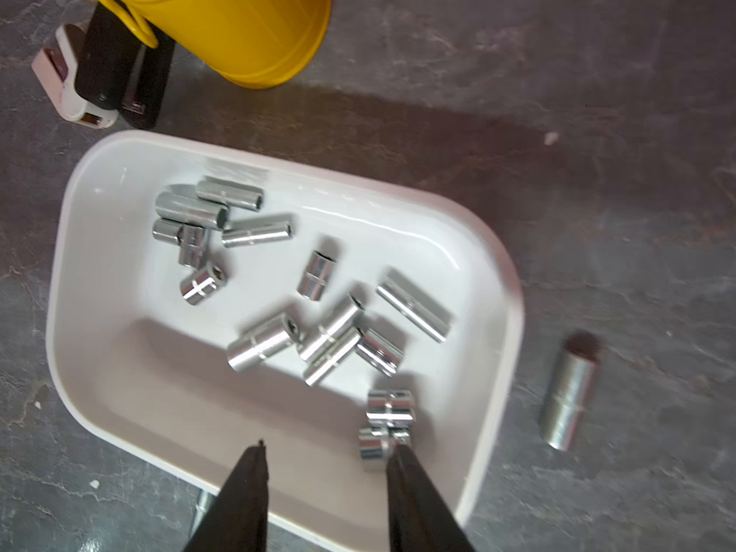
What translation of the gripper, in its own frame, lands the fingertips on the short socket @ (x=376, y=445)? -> 3.1 cm to the right, 10.1 cm down and 8.9 cm forward
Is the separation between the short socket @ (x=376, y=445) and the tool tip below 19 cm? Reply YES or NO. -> YES
